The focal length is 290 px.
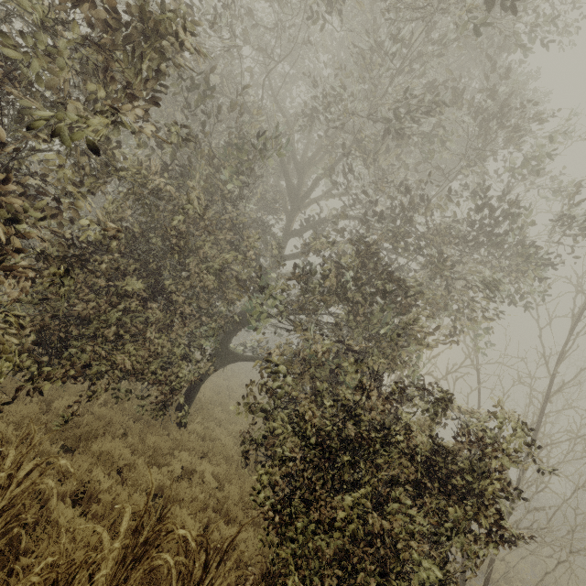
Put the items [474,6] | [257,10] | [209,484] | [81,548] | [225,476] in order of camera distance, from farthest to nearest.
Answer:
[257,10]
[225,476]
[209,484]
[474,6]
[81,548]

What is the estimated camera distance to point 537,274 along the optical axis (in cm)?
652

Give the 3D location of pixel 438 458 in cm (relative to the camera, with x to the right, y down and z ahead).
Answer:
(190, 216, 383)

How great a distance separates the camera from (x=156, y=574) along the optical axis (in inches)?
150

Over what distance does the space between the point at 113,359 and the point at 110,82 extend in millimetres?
4870

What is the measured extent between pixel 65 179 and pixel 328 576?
20.7ft

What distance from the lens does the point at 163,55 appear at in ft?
9.96

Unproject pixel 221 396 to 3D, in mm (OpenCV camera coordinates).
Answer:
(-3442, 4933, 14031)

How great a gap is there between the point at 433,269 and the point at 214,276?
17.4ft

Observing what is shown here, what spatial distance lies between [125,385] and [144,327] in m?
4.16

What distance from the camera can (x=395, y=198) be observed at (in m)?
7.38

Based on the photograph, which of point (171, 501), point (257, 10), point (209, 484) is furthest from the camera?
point (257, 10)

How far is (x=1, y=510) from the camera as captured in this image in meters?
3.20

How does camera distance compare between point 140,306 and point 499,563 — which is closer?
point 140,306

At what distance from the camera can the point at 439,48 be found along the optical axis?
6238mm

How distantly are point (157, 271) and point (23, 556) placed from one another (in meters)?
4.65

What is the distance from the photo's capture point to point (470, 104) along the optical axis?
262 inches

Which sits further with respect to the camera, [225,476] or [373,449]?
[225,476]

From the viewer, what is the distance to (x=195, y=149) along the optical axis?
5.85m

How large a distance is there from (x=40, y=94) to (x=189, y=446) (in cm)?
757

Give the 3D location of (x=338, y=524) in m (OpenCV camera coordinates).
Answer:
(0.51, 2.59, 3.28)

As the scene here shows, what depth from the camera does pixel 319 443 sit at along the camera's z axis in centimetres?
362
